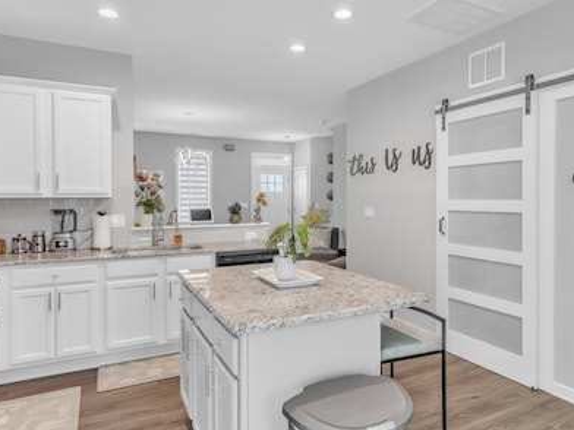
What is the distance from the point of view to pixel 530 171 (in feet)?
9.72

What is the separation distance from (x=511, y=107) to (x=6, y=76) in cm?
393

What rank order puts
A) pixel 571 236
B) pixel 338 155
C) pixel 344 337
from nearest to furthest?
pixel 344 337
pixel 571 236
pixel 338 155

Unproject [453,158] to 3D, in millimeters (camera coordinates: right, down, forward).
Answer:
(1470, -497, 3671)

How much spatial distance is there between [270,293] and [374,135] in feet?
10.7

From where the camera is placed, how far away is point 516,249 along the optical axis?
310 centimetres

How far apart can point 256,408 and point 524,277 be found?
2.32 meters

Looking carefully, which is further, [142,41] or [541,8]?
[142,41]

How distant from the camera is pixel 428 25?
10.6 feet

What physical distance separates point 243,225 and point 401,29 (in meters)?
2.76

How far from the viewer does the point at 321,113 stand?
687 centimetres

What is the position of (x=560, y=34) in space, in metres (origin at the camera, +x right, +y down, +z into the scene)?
(1.86, -1.23, 2.77)

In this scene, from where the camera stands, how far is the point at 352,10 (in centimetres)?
310

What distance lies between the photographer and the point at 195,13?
3217 millimetres

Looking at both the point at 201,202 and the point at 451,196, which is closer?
the point at 451,196

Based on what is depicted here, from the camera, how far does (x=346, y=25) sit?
132 inches

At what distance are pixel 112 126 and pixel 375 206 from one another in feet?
9.17

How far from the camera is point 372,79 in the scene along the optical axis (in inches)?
190

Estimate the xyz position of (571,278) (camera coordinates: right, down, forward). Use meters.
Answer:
(1.91, 0.43, 2.74)

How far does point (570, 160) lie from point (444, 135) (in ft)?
3.88

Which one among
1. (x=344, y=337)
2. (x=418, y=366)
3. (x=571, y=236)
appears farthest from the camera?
(x=418, y=366)

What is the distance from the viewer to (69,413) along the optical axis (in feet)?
9.55

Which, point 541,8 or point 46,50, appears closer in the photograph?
point 541,8
